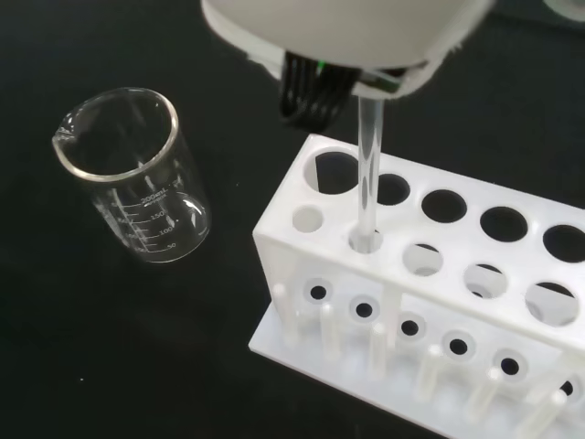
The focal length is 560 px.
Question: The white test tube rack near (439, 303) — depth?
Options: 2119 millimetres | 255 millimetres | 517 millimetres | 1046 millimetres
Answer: 255 millimetres

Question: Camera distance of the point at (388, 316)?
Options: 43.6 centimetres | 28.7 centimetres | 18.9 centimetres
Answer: 28.7 centimetres

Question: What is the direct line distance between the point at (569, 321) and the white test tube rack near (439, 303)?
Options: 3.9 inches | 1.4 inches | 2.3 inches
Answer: 2.3 inches

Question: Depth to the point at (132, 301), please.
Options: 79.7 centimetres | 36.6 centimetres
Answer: 36.6 centimetres

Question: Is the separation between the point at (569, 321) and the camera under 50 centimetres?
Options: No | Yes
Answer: Yes

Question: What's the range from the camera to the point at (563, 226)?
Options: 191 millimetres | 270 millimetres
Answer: 270 millimetres

